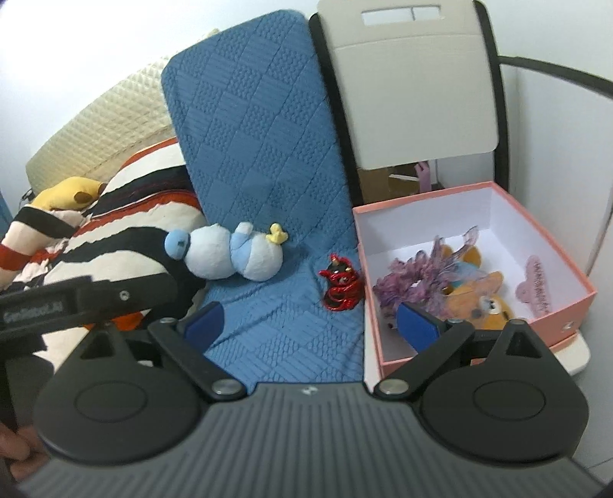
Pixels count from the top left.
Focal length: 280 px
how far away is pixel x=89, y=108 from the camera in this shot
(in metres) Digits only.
0.987
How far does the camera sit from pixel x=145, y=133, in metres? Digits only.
1.047
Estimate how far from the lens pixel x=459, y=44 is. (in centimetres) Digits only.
34.3
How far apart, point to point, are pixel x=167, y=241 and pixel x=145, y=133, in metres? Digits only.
0.825
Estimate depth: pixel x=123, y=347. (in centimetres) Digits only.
6.6
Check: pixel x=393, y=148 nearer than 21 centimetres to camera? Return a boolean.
false
